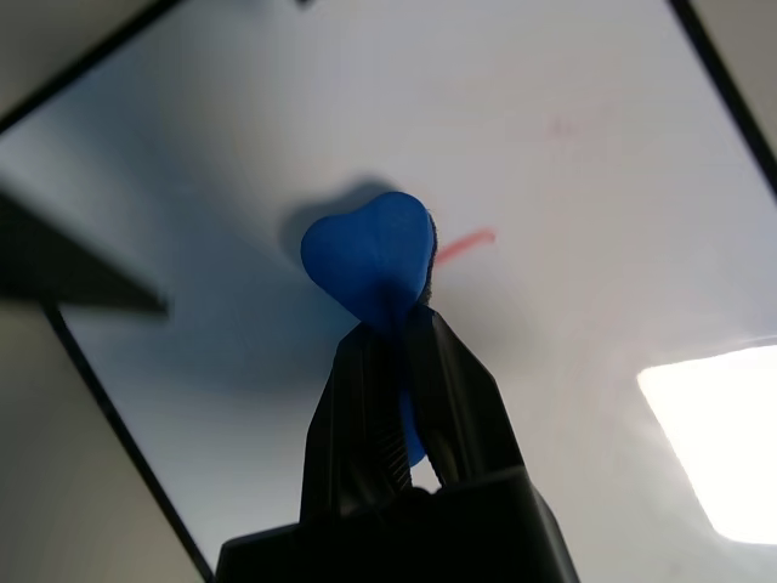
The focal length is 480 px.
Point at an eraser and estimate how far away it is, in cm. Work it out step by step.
Location: (370, 253)
Edges: (337, 300), (421, 204)
Apparent size = sqrt((421 - 337)^2 + (300 - 204)^2) = 128 px
Real size ≈ 3.5 cm
Depth = focal length * real size / apparent size = 480 * 3.5 / 128 = 13.1 cm
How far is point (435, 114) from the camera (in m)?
0.147
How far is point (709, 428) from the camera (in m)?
0.152
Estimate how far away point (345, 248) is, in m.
0.130
